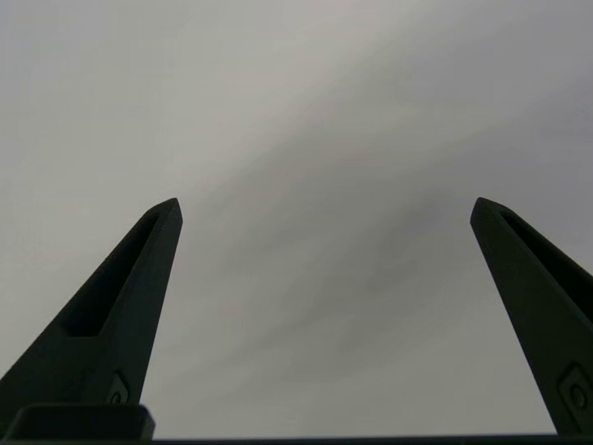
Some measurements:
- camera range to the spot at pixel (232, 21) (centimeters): 17
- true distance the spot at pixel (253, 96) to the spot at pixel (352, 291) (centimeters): 11
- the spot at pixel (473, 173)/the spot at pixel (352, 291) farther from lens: spot at pixel (352, 291)
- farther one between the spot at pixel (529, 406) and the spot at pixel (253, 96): spot at pixel (529, 406)
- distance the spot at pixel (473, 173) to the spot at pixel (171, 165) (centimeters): 14
